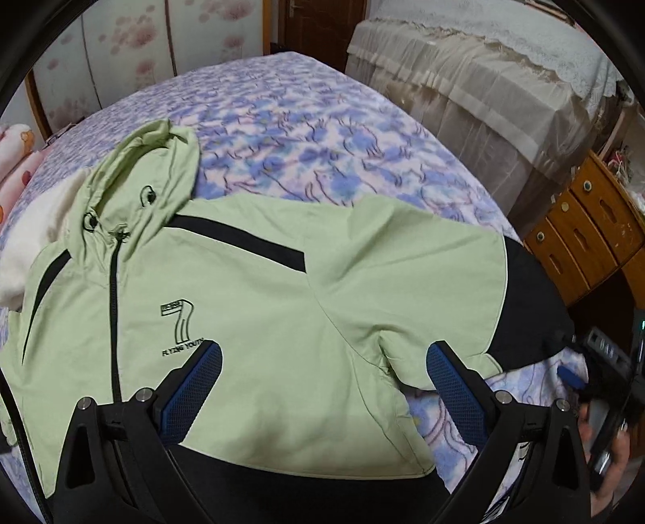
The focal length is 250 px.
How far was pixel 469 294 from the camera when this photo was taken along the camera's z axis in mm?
252

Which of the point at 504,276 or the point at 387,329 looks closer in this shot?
the point at 387,329

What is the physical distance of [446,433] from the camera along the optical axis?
179mm

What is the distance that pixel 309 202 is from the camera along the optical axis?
307 millimetres

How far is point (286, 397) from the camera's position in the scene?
0.189 meters

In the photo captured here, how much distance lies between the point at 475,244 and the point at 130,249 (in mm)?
465

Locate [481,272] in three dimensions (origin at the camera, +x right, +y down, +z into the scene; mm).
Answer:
(201, -1, 267)

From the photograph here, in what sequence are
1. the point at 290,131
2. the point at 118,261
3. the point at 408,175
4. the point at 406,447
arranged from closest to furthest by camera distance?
the point at 406,447
the point at 118,261
the point at 408,175
the point at 290,131

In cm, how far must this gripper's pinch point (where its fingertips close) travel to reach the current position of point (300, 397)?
9.2

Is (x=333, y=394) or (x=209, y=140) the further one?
(x=209, y=140)

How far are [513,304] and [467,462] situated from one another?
0.634 feet

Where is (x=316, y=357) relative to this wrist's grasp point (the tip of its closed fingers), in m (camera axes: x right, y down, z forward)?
(-0.004, 0.038, 0.075)

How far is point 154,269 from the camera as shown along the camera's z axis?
249mm

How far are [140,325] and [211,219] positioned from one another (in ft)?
0.512

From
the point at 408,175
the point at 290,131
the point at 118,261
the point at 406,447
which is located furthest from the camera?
the point at 290,131

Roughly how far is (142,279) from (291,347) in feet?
0.652

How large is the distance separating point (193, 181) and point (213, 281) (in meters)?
0.175

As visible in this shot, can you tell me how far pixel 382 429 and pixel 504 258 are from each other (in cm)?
27.5

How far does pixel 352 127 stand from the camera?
0.417 meters

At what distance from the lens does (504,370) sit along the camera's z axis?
0.650 feet

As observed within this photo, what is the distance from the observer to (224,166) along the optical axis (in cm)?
35.2

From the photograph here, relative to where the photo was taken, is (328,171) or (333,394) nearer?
(333,394)

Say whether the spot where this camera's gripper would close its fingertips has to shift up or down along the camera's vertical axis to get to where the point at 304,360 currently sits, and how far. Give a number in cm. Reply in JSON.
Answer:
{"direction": "down", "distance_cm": 4.0}

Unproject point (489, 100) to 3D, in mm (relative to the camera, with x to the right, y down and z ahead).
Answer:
(614, -629, 577)

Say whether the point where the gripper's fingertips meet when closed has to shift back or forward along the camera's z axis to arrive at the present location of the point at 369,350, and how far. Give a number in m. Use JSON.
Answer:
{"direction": "forward", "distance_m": 0.076}

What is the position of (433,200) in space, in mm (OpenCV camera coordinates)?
(164, -106, 326)

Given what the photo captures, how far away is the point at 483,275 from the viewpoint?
26.5cm
